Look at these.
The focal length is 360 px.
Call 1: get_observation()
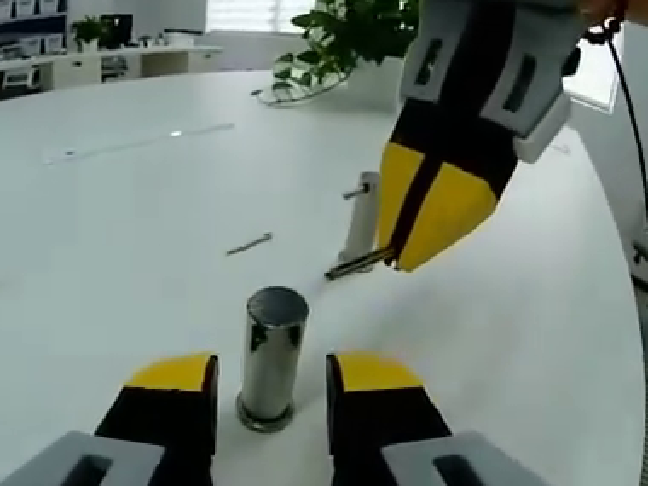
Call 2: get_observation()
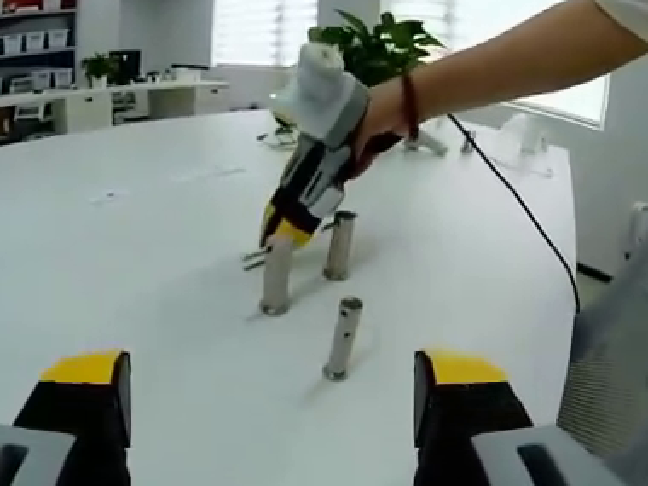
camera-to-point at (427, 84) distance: 11 inches
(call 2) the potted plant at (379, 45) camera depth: 33 inches
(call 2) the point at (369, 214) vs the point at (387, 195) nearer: The point at (369, 214)
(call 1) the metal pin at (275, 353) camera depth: 4 inches
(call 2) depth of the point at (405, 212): 21 inches
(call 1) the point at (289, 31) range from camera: 114 inches
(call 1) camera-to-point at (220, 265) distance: 9 inches
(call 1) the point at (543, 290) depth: 10 inches
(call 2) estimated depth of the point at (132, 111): 147 inches
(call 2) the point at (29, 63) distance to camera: 121 inches
